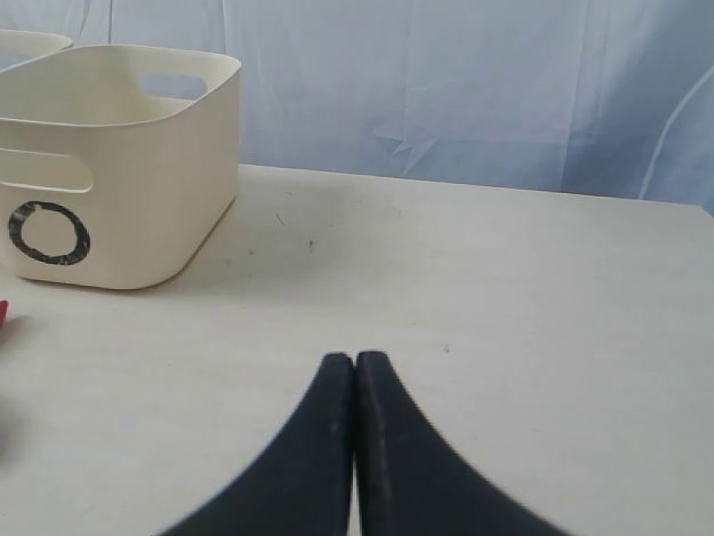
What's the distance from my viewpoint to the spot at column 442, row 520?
Approximately 6.3 centimetres.

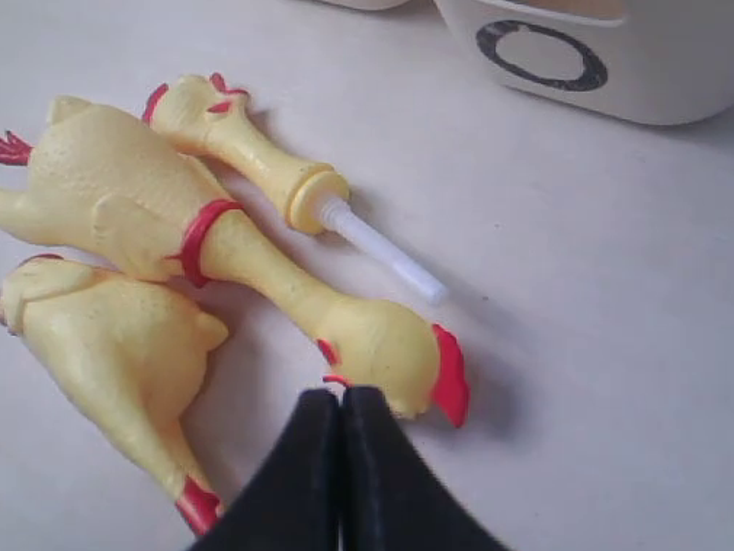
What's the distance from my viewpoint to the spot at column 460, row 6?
Approximately 32.3 centimetres.

